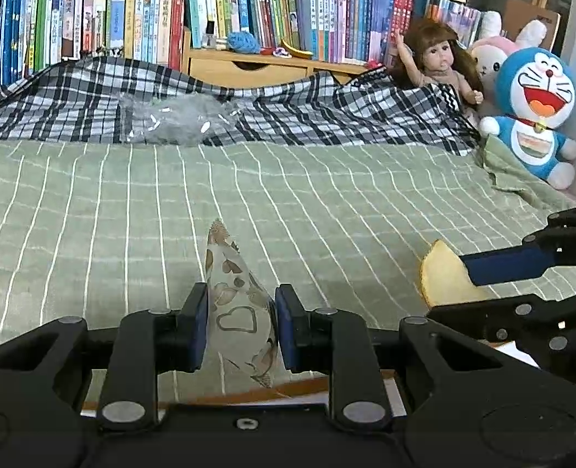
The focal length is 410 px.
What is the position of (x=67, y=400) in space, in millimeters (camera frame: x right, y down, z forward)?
(-41, 33, 66)

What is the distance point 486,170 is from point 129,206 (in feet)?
1.797

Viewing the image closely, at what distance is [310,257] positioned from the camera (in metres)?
0.363

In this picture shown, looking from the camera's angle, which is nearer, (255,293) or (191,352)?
(191,352)

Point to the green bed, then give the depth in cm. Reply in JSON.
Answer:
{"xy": [29, 221], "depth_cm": 32.0}

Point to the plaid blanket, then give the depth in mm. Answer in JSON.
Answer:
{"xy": [40, 105], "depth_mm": 573}

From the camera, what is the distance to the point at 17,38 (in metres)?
0.543

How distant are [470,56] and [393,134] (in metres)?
0.270

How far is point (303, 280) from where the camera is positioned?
335 mm

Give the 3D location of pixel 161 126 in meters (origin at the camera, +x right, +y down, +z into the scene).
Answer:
(-0.159, -0.136, 0.496)

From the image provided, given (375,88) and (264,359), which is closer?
(264,359)

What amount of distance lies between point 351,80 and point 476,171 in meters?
0.341

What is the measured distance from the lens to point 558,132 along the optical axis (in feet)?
2.112

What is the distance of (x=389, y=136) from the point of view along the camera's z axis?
25.84 inches

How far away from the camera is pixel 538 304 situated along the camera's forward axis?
13.9 cm

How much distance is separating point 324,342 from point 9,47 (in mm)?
744

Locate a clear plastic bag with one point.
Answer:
[175,119]

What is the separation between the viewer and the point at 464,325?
6.37 inches

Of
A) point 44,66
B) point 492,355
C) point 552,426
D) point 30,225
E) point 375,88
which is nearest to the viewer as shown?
point 552,426

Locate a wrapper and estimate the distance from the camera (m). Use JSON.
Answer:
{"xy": [237, 309], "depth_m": 0.138}

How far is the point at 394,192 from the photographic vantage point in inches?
19.91
